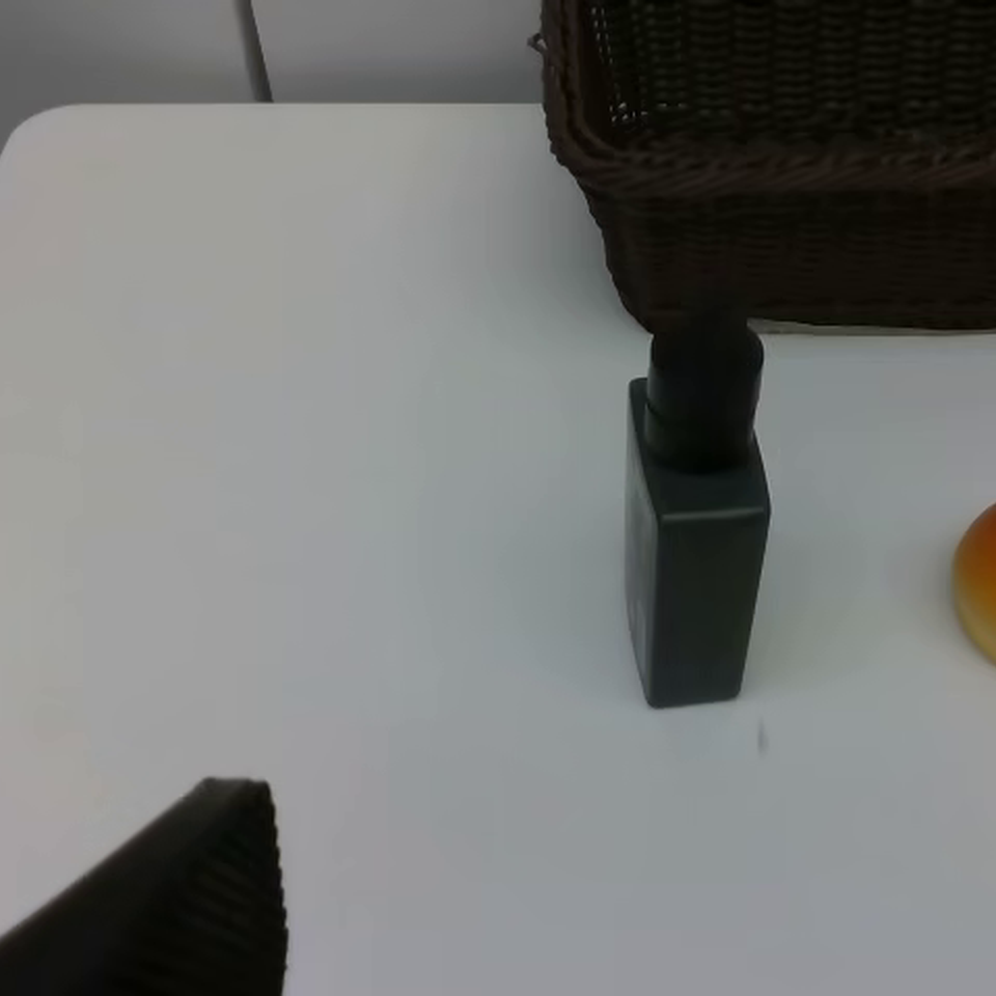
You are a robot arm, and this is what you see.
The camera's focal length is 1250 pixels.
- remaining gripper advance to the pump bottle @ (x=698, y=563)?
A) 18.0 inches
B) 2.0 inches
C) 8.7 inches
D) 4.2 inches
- C
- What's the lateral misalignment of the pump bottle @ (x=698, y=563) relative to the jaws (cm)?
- 1.9 centimetres right
